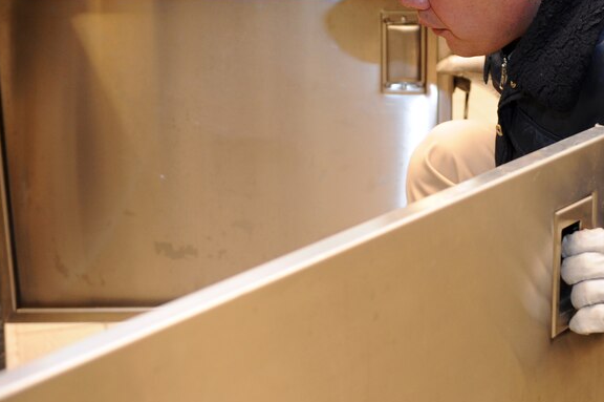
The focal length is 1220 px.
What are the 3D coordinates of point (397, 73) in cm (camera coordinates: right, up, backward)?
(15, 20, -193)

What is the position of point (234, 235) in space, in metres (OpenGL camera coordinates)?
(-0.11, -0.06, -2.03)

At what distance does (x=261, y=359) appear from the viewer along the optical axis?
30.8 inches

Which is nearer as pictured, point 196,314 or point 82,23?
point 196,314

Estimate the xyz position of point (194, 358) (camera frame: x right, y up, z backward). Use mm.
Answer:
(-65, -95, -741)

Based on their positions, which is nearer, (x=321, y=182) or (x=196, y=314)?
(x=196, y=314)

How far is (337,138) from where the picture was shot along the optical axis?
6.47ft

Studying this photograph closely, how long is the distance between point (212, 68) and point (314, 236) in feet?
1.09

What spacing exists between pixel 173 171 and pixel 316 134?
0.79ft

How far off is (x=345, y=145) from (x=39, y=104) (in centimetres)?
50

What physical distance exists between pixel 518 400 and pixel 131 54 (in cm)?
108

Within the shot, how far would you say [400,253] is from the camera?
2.81 ft

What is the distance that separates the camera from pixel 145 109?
6.38ft

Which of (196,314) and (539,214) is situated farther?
(539,214)

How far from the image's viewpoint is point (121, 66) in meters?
1.92

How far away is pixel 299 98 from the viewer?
195 cm

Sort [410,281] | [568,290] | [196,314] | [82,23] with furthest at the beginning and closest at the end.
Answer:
[82,23], [568,290], [410,281], [196,314]

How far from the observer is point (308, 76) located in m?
1.93

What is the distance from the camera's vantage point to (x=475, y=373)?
0.97 m

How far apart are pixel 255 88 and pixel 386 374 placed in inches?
43.5

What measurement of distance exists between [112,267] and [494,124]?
685mm

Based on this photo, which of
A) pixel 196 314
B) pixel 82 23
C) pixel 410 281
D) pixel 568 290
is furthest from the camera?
pixel 82 23

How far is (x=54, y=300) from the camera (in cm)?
207
